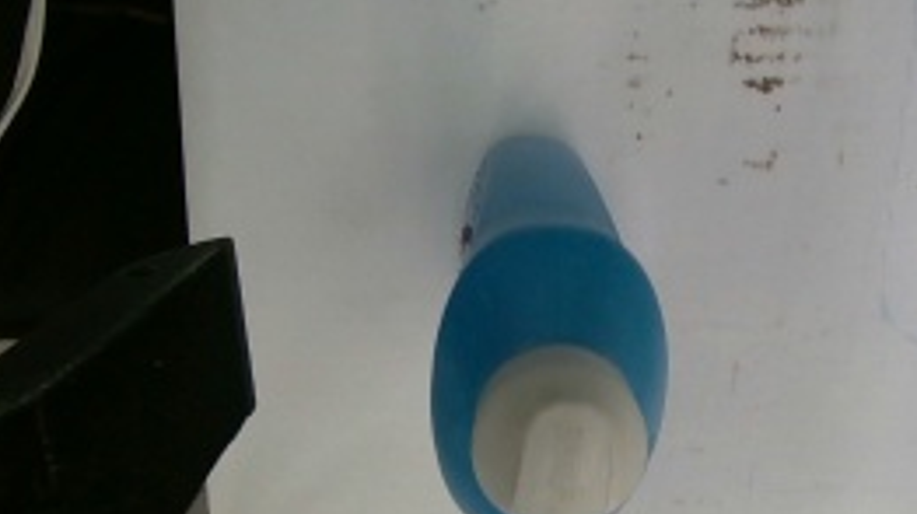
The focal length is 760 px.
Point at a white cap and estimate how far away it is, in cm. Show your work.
Location: (561, 428)
Edge pixels: (474, 437), (645, 437)
Apparent size = 645 - 474 = 171 px
Actual size ≈ 3.1 cm
Distance from the camera = focal length * actual size / apparent size = 760 * 3.1 / 171 = 13.8 cm
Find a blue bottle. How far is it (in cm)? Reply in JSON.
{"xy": [551, 347], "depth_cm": 14.6}
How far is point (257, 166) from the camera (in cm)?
30.9
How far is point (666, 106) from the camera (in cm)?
31.4
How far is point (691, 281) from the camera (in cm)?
33.1
